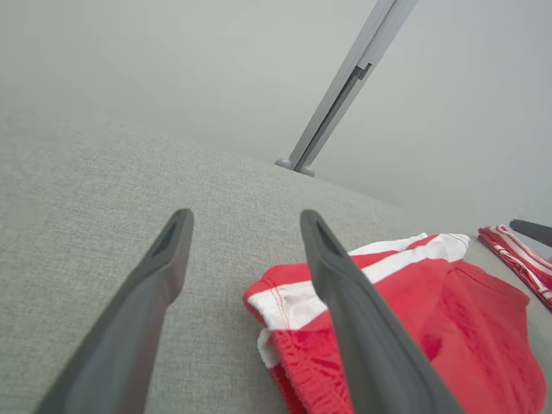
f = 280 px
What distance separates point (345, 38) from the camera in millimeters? 544 millimetres.
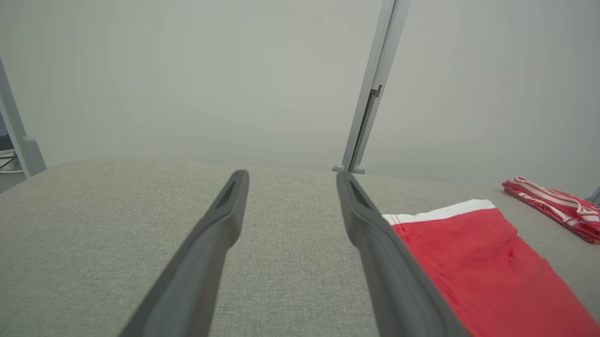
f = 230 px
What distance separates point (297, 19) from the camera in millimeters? 567 millimetres.
